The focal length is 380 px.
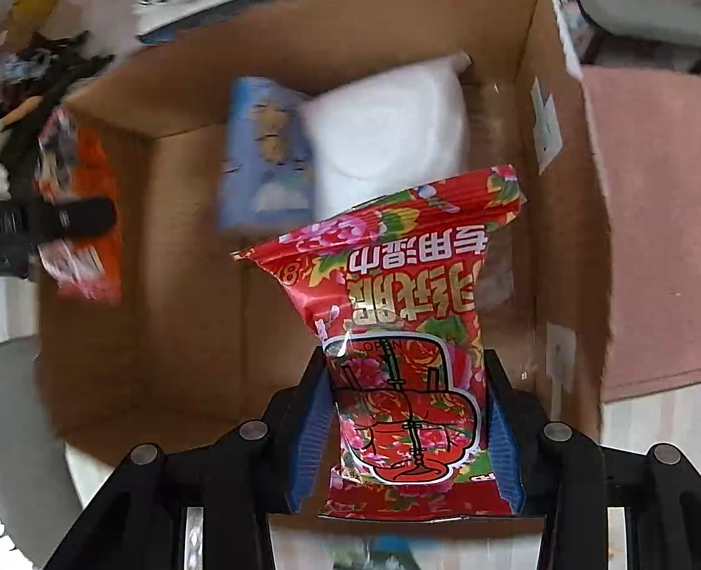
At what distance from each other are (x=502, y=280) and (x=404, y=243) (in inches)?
5.77

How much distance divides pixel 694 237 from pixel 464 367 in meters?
0.24

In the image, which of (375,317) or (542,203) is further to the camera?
(542,203)

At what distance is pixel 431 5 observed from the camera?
15.0 cm

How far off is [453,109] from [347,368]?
0.14 m

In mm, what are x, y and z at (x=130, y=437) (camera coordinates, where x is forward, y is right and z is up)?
(229, -165, -113)

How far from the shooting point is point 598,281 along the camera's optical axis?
0.12 m

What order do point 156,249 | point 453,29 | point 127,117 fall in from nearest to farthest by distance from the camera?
point 453,29, point 127,117, point 156,249

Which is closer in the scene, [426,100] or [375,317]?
[375,317]

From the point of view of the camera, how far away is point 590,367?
13.0cm

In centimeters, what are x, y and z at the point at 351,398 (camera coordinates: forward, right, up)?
(11.0, 0.0, -3.4)

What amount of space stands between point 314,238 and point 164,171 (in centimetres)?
25.8

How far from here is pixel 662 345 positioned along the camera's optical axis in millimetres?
198

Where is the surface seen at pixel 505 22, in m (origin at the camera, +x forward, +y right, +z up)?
(0.156, 0.079, 0.141)

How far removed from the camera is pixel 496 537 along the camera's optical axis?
12.5 centimetres

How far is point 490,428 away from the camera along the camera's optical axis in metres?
0.10

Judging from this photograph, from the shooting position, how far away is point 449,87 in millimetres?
175

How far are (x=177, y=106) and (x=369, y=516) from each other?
0.29 meters

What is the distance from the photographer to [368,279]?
0.342ft

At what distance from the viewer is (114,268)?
17.1 centimetres

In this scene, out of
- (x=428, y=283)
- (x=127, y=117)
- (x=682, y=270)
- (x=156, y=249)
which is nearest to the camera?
(x=428, y=283)

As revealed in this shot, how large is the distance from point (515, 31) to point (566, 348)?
0.567 ft

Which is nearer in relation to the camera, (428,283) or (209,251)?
(428,283)
